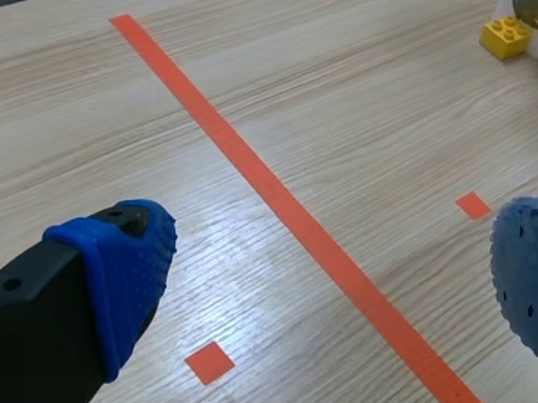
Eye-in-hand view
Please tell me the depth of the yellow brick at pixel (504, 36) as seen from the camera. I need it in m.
0.528 m.
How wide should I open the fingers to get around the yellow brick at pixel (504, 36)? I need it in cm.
4.3 cm.
